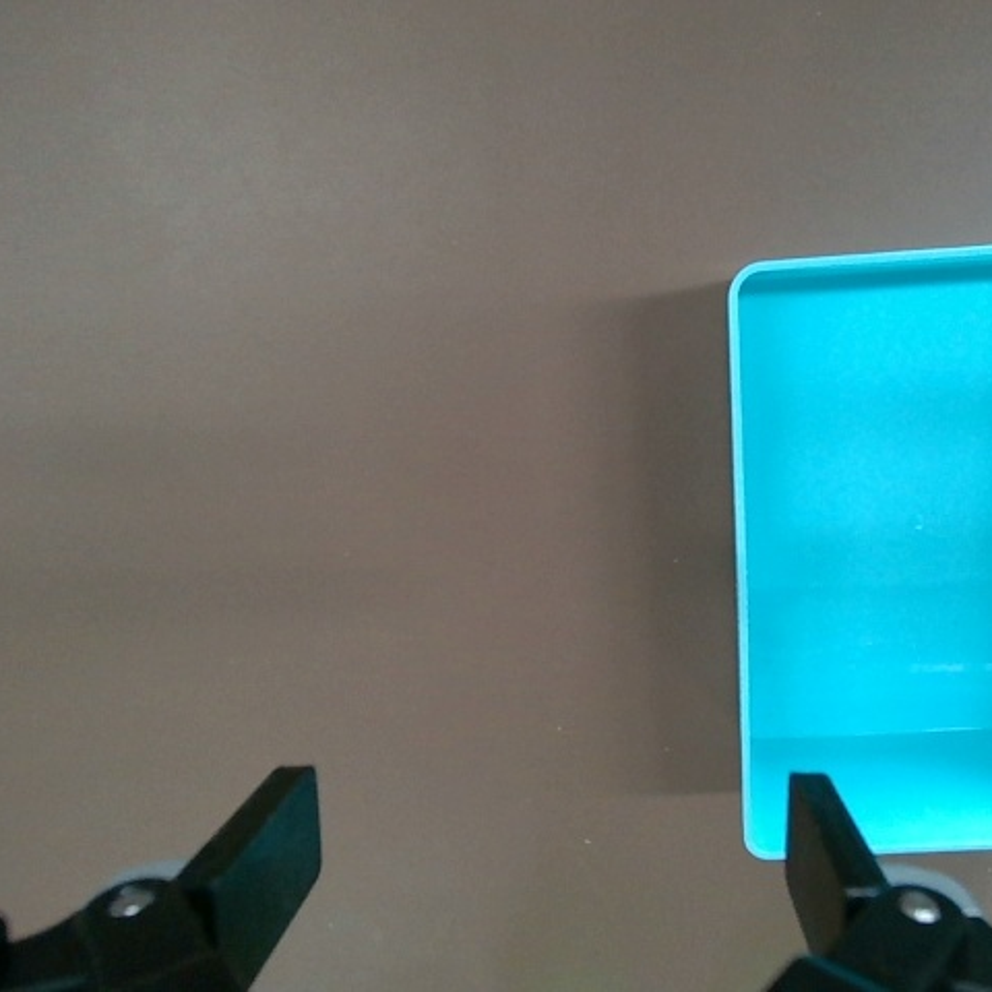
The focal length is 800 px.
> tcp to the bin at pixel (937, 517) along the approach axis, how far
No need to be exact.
About 33 centimetres, forward only.
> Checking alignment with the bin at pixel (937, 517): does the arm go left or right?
I'd say right.
